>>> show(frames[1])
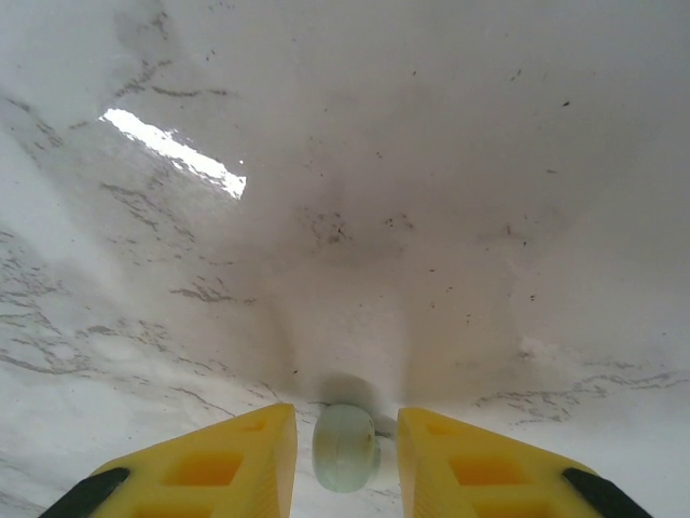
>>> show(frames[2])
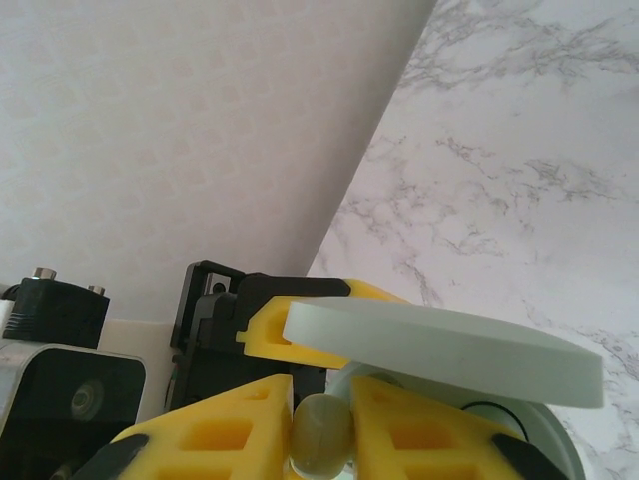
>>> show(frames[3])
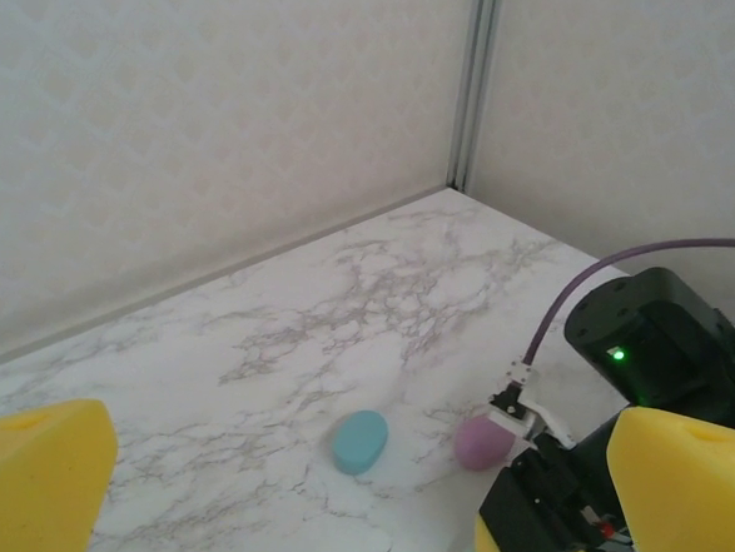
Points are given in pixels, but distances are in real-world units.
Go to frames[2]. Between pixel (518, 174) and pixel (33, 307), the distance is 0.45 metres.
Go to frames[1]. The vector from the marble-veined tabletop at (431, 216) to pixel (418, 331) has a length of 0.03 metres.
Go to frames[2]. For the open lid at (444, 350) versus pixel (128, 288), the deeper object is pixel (128, 288).
